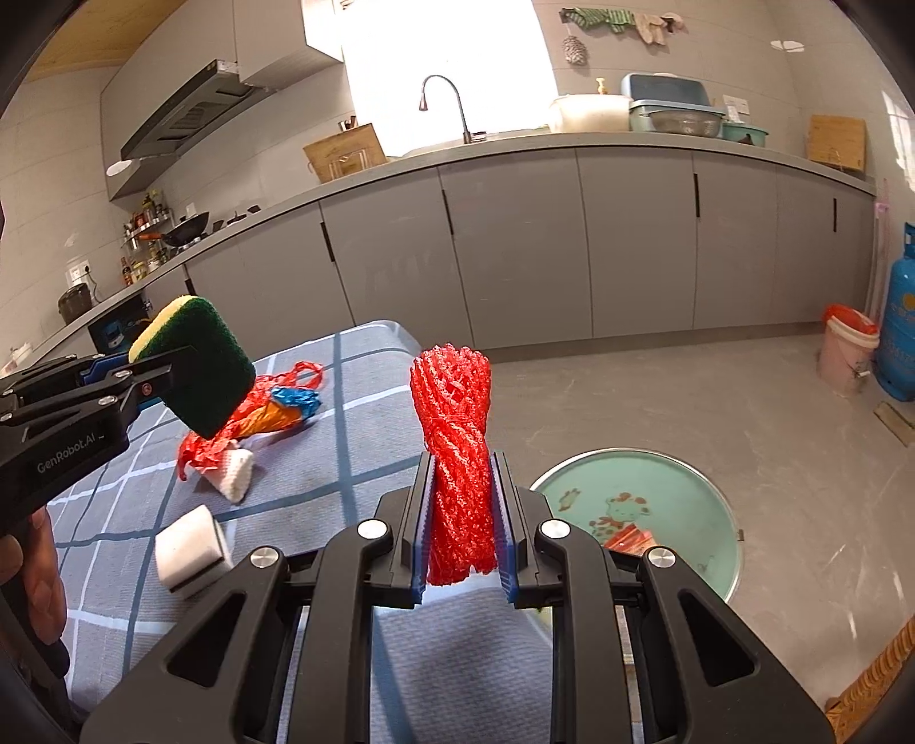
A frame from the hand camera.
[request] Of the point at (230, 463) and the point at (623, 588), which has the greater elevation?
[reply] point at (623, 588)
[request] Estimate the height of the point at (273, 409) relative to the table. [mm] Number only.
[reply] 30
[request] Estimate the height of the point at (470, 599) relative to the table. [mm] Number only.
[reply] 0
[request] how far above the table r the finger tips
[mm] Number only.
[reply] 72
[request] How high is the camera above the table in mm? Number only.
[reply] 168
